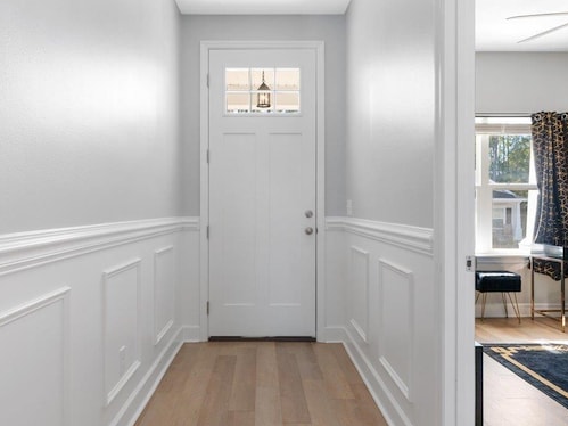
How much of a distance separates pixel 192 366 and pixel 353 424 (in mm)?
1270

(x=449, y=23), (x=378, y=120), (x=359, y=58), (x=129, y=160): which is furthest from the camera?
(x=359, y=58)

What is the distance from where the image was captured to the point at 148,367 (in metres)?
2.67

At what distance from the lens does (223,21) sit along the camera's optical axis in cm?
378

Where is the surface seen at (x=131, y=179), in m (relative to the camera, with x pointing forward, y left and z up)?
(2.31, 0.75, 0.17)

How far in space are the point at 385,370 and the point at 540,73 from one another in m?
3.85

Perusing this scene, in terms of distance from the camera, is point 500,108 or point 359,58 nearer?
point 359,58

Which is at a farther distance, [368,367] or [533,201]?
[533,201]

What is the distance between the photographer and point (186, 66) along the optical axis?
3756 millimetres

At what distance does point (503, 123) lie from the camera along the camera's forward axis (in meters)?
4.97

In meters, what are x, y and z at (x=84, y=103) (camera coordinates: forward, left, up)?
(1.70, 0.73, 0.40)

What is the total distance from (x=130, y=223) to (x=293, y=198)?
1.75m

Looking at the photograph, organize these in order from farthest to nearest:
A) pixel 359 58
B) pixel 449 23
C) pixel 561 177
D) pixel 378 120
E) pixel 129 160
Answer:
pixel 561 177, pixel 359 58, pixel 378 120, pixel 129 160, pixel 449 23

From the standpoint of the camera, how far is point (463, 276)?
5.65ft

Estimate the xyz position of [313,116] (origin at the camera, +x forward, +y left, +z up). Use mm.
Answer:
(3815, -235, 772)

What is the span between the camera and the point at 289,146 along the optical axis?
12.5 ft

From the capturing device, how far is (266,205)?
12.5 feet

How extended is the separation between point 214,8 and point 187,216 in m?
1.63

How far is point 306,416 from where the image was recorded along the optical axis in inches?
95.5

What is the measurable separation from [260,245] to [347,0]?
197cm

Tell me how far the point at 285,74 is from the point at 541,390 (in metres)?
2.82

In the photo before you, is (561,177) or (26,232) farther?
(561,177)

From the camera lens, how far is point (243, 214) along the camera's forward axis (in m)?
3.79
